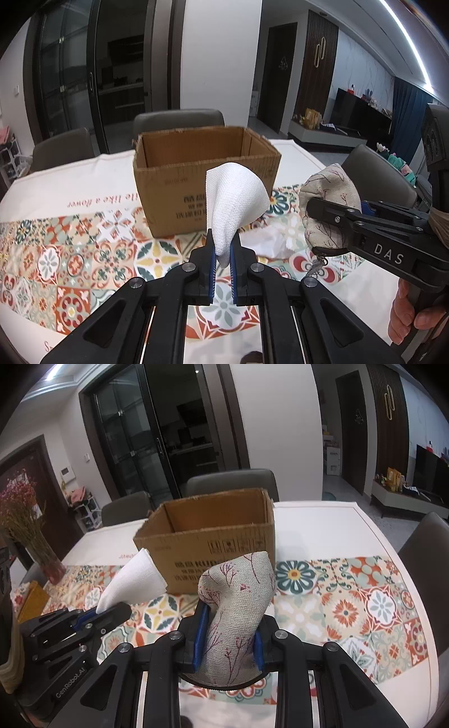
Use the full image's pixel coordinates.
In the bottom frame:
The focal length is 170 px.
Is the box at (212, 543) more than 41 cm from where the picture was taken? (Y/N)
N.
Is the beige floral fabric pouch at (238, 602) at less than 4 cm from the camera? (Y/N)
N.
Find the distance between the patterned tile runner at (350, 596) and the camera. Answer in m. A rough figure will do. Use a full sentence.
The camera is separated from the patterned tile runner at (350, 596) by 0.27 m.
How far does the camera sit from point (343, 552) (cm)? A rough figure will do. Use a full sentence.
From the viewpoint of this photo, point (343, 552) is 35 cm away.
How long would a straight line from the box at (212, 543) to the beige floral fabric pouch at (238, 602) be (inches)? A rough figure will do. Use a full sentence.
In the real scene, the box at (212, 543) and the beige floral fabric pouch at (238, 602) are separated by 7 in, point to point.
